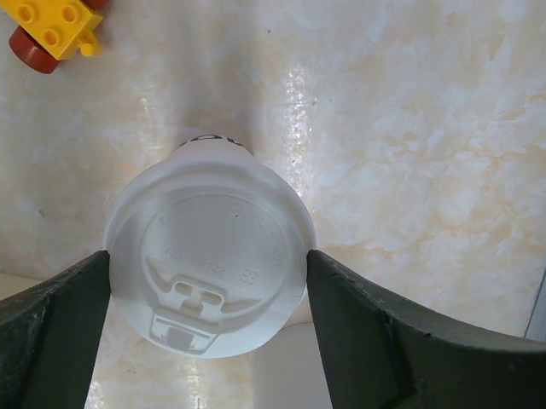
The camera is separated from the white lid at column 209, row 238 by 141mm.
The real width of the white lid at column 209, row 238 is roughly 81mm.
